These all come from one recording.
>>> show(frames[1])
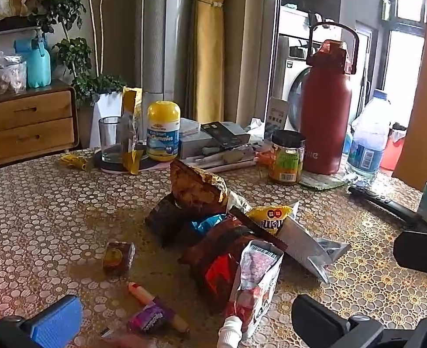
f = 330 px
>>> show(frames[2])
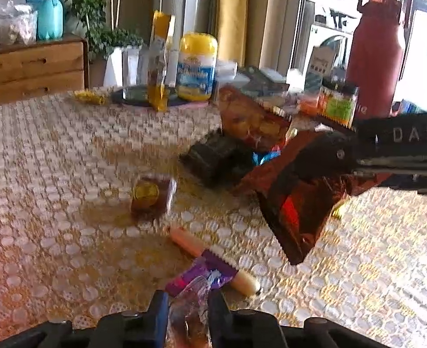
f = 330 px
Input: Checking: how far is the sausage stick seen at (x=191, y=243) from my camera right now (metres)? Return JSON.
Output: {"answer_m": 0.224}
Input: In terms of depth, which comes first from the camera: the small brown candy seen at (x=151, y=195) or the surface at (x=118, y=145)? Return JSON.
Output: {"answer": "small brown candy seen at (x=151, y=195)"}
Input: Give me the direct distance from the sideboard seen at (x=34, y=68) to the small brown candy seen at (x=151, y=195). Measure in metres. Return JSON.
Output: {"answer_m": 1.398}
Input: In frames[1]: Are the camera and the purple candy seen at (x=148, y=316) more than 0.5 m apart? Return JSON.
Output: {"answer": false}
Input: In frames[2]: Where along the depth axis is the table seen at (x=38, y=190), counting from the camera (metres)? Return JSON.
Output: {"answer_m": 0.274}
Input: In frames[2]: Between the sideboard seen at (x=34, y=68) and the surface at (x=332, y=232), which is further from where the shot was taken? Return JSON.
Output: {"answer": "sideboard seen at (x=34, y=68)"}
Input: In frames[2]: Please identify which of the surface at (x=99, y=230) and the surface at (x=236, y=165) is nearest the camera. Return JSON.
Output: {"answer": "surface at (x=99, y=230)"}
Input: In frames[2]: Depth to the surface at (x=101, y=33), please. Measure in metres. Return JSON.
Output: {"answer_m": 1.443}
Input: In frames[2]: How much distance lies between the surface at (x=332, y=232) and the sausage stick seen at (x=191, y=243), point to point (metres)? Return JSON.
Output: {"answer_m": 0.129}
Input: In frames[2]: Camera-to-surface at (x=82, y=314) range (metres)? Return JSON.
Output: {"answer_m": 0.170}
